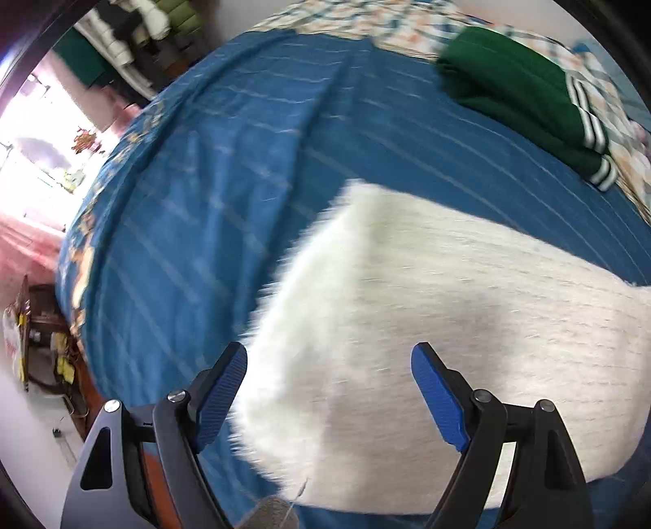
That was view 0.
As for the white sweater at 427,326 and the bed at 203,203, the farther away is the bed.
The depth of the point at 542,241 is 183 millimeters.
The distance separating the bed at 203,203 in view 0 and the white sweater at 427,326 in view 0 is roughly 270 millimeters.
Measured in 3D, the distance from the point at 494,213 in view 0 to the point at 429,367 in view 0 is 205 millimeters.
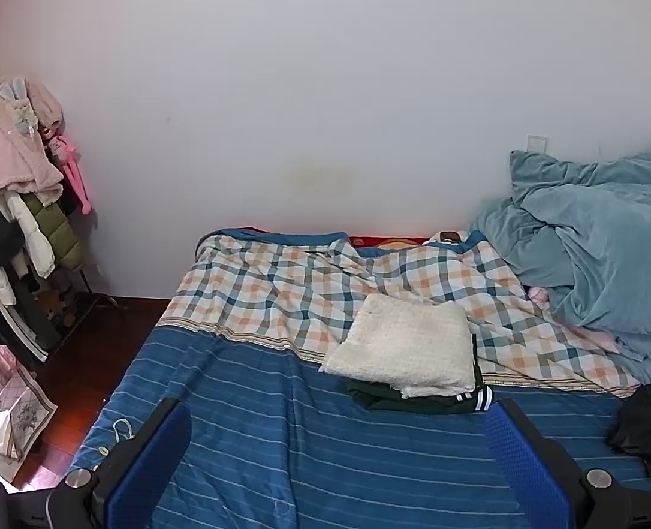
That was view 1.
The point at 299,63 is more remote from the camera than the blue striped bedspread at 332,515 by 519 millimeters.
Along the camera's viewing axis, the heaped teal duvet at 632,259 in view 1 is 661 millimeters out.
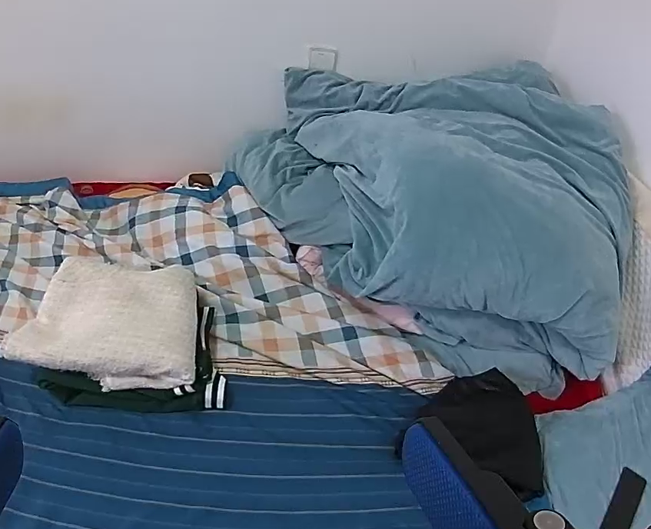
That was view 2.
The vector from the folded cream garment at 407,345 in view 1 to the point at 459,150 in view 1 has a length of 721 millimeters.
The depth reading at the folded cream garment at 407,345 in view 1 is 806 millimeters.
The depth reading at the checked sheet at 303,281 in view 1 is 1191 millimeters.
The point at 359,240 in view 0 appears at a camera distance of 215 millimeters.
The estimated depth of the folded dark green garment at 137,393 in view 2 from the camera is 836 millimeters.
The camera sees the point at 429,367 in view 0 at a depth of 93 millimeters.
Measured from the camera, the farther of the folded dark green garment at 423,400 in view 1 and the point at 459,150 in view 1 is the point at 459,150 in view 1.
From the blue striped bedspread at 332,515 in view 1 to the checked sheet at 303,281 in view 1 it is 743 millimeters.
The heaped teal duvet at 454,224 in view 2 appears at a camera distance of 977 millimeters.
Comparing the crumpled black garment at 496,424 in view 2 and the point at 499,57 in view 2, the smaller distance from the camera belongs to the crumpled black garment at 496,424 in view 2.
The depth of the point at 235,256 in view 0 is 234 millimeters.
